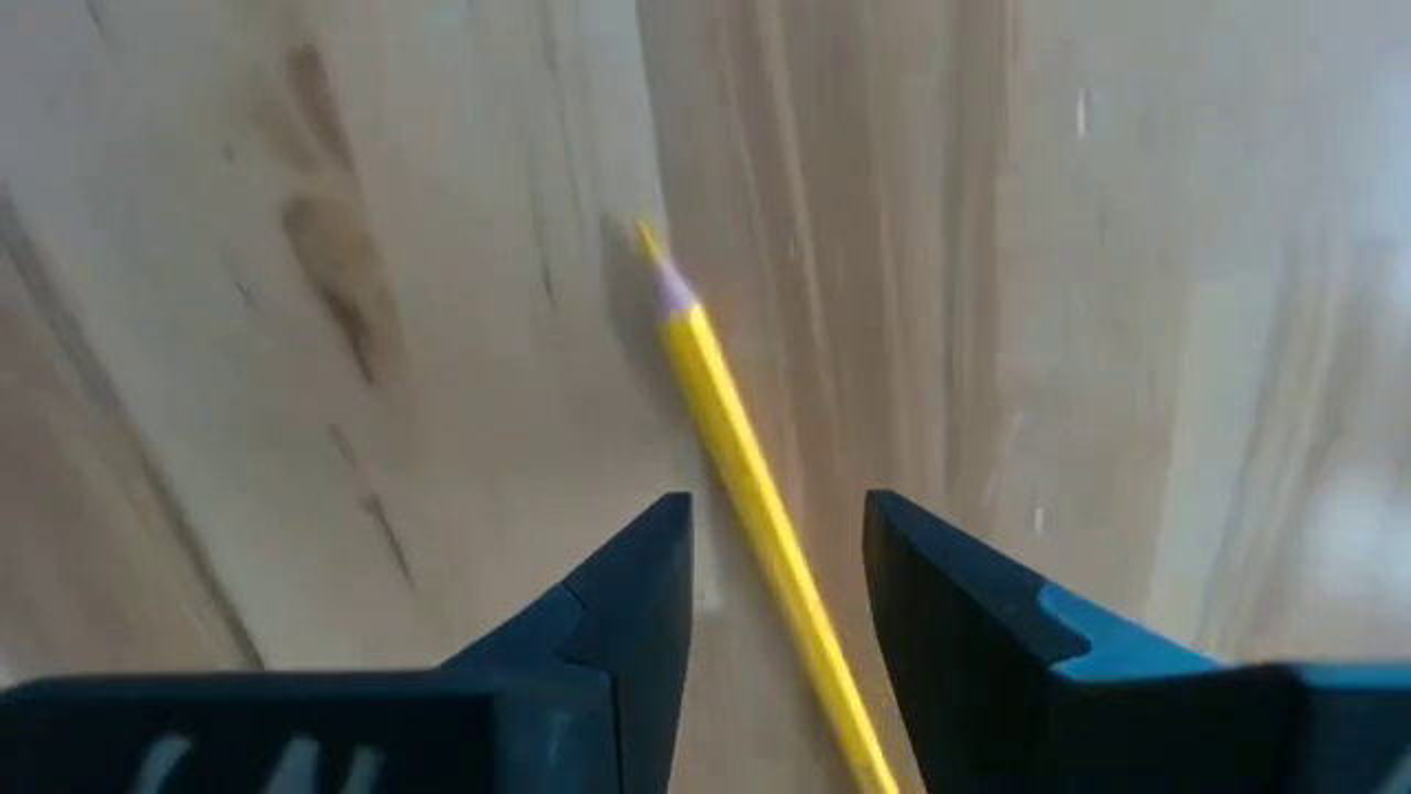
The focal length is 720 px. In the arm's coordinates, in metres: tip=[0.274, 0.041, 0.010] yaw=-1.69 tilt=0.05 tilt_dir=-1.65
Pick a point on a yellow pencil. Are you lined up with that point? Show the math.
Yellow pencil: pixel (761, 508)
Where the gripper would land: (772, 462)
Offset right in the image ~ -0.002 m
Offset up in the image ~ -0.008 m
Image right, in the arm's axes = (cos(yaw), sin(yaw)) = (cos(-1.69), sin(-1.69)) = (-0.119, -0.993)
Image up, in the arm's axes = (-sin(yaw), cos(yaw)) = (0.993, -0.119)
Move = offset right * image right + offset up * image up = -0.002 * (-0.119, -0.993) + (-0.008) * (0.993, -0.119) = (-0.008, 0.003) m
Goal = tip + move = (0.274, 0.041) + (-0.008, 0.003) = (0.266, 0.044) m
Distance to move = sqrt((-0.008)**2 + 0.003**2) = 0.009 m
Lined up (within 0.02 m)? 0.009 < 0.02, so yes
